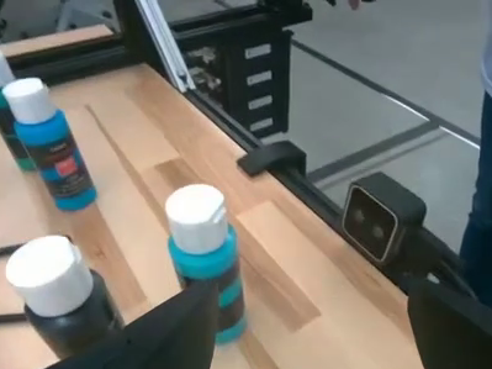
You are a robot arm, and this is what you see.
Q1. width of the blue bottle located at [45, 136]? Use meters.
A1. 0.031 meters

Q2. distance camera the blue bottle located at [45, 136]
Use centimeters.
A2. 28.0 centimeters

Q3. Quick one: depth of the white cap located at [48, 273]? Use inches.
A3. 6.1 inches

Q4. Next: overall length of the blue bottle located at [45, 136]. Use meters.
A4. 0.101 meters

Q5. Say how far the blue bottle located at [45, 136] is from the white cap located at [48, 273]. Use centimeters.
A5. 16.8 centimeters

